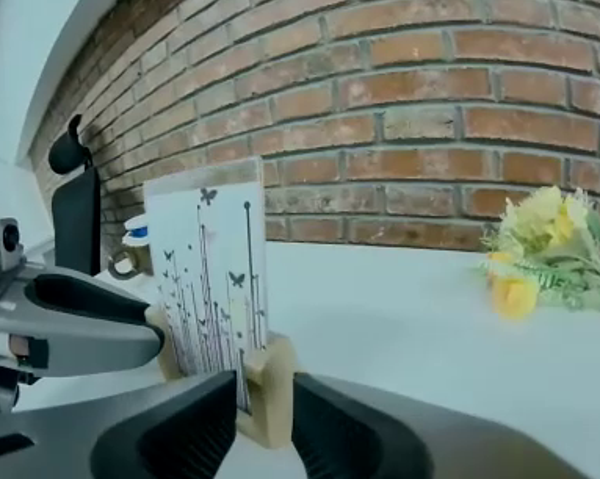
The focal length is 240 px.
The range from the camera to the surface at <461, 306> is 18.6cm.
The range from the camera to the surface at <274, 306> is 22.4cm.
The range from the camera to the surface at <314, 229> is 47.0cm.
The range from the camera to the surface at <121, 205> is 74.7cm.
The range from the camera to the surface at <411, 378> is 13.3cm.
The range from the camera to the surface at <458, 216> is 35.4cm.
